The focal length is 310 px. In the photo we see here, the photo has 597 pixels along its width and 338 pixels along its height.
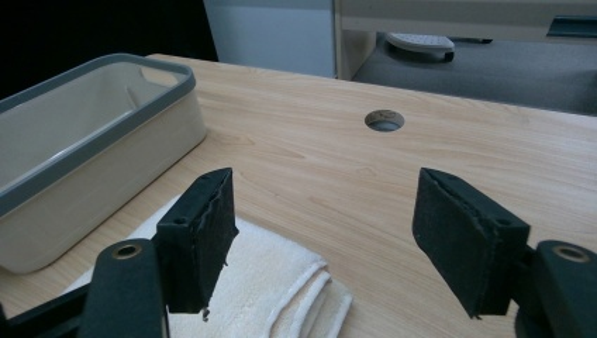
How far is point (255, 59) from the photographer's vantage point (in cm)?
162.4

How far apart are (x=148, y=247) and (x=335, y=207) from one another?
0.240 metres

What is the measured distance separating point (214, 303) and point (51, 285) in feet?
0.600

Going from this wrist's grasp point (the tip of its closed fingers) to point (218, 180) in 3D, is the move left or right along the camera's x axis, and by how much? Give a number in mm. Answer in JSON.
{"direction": "left", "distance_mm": 31}

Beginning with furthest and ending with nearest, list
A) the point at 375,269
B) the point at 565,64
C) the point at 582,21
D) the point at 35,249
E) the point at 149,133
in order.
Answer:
the point at 565,64
the point at 582,21
the point at 149,133
the point at 35,249
the point at 375,269

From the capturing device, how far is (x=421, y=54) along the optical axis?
177.9 cm

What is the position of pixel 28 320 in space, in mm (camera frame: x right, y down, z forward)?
(-49, 28, 56)

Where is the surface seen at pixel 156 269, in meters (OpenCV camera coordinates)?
(-0.027, 0.019, 0.058)

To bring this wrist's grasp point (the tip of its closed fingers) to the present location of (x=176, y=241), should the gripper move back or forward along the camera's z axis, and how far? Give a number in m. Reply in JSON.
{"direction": "back", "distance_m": 0.047}

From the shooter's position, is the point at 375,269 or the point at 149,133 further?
the point at 149,133

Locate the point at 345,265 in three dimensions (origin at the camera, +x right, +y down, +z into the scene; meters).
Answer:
(0.039, 0.079, 0.249)

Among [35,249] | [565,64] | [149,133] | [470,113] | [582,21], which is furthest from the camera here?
[565,64]

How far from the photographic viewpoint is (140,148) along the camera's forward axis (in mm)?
319

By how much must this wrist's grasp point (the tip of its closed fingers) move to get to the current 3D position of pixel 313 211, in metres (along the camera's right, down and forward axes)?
(0.006, 0.035, 0.181)

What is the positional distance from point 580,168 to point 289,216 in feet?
0.940

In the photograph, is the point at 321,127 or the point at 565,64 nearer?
the point at 321,127

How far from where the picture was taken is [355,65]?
1.665 meters

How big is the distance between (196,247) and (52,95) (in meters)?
0.452

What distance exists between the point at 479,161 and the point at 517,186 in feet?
0.140

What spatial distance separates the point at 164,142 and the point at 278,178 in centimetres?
13.5

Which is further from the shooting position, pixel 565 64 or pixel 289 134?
pixel 565 64

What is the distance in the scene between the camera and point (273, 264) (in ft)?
0.653

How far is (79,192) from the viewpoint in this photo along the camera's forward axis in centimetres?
27.8

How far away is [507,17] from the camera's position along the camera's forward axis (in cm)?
109.8

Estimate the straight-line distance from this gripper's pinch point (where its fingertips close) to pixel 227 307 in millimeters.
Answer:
122

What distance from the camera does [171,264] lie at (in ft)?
0.219

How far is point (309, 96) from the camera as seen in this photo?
45.6cm
